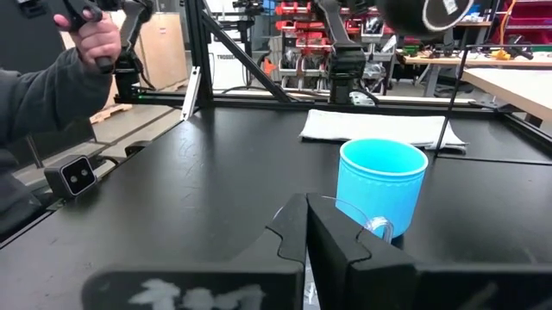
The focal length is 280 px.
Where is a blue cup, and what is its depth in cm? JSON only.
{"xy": [381, 187], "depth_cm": 26.1}
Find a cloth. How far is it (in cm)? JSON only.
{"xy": [379, 128], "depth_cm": 58.0}
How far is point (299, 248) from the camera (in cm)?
6.3
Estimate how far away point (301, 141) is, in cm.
54.9
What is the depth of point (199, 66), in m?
0.716
